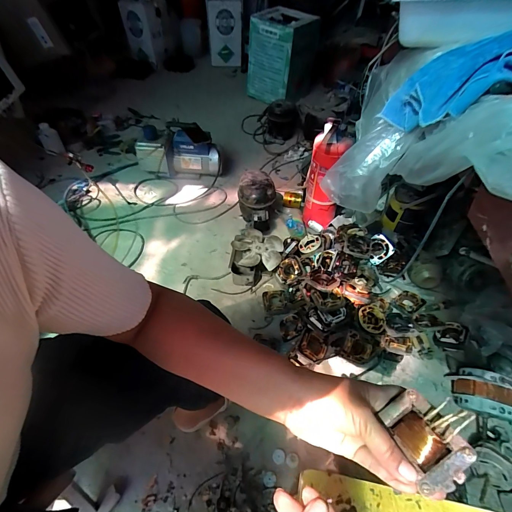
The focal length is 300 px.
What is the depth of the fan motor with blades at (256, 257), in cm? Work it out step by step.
Opposite edges: (253, 228), (253, 287)
Actual size ≈ 21.6 cm
Apparent size = 287 − 228 = 59 px
Depth = focal length × actual size / apparent size = 300 × 21.6 / 59 = 109.8 cm
